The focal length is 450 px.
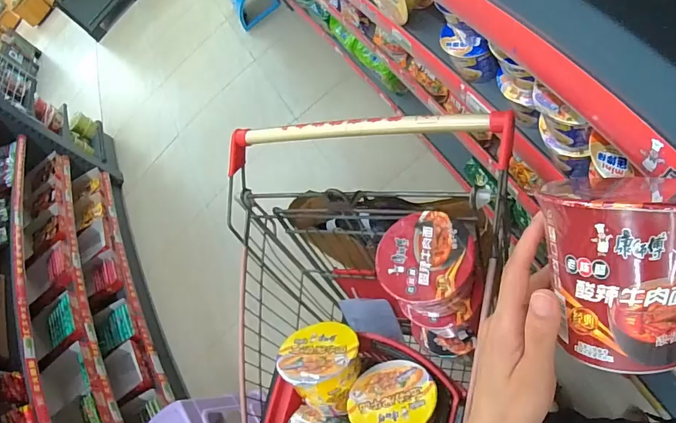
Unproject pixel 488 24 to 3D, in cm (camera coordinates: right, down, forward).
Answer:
(16.1, -22.0, 47.0)

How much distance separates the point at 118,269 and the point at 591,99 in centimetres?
191.9

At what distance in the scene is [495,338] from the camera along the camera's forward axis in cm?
26.1

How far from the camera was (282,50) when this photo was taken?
2.000 m

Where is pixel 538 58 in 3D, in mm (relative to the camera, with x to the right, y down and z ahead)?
(201, -164, 420)

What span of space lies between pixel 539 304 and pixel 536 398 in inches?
2.50

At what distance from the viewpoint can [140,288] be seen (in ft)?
6.547

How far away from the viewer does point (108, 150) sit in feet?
7.168

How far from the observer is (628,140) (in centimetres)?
35.1

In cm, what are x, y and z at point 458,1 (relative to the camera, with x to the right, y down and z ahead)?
(13.2, -25.8, 49.7)

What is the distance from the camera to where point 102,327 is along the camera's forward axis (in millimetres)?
1703

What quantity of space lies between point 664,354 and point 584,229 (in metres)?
0.106

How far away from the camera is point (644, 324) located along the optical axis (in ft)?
0.653

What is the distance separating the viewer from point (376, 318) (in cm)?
92.4

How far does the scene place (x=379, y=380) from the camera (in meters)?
0.645
